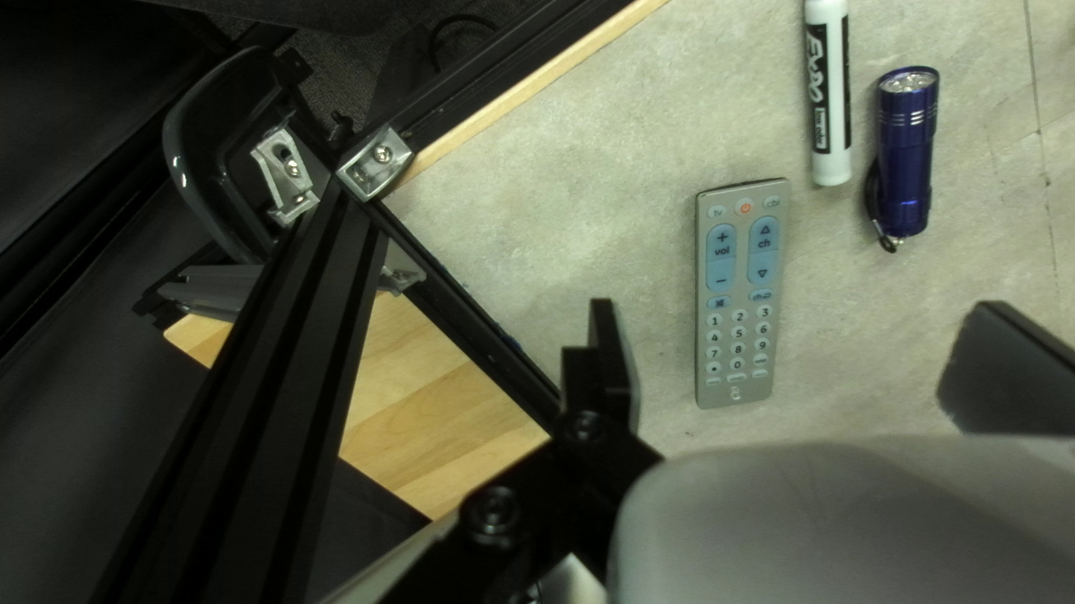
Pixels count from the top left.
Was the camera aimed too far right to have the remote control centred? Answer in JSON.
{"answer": "no"}
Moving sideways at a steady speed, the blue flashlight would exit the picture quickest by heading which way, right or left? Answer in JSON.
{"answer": "right"}
